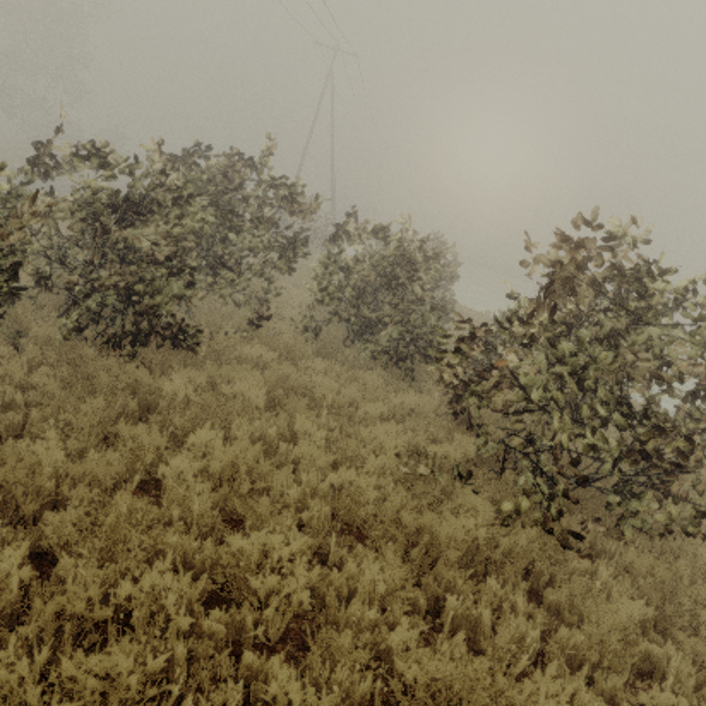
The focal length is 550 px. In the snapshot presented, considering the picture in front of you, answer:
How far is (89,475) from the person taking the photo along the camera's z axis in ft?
17.9

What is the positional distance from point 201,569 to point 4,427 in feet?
9.32

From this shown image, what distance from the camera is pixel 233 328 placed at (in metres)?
10.6

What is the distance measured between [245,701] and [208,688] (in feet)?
0.88

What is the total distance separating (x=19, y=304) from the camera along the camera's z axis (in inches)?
332

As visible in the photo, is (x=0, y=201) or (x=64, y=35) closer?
(x=0, y=201)

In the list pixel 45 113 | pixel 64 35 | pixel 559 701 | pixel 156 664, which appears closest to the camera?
pixel 156 664

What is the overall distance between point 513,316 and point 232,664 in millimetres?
4097

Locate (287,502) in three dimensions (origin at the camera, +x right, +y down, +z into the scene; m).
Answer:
(-0.65, 1.52, 6.02)

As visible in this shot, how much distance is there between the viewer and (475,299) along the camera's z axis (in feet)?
105

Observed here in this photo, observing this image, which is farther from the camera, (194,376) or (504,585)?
(194,376)

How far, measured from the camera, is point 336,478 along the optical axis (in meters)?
6.15

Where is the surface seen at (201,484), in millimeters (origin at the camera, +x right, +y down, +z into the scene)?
(-1423, 1219, 5590)

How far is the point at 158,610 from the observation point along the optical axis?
413 centimetres

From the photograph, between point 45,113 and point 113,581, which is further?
point 45,113

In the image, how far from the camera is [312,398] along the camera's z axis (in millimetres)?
8794

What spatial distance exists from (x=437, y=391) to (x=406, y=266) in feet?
8.35

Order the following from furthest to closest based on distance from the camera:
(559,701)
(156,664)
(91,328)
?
(91,328) → (559,701) → (156,664)

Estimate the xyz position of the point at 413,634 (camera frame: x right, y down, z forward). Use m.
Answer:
(0.50, 2.17, 4.53)

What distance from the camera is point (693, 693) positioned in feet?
15.9
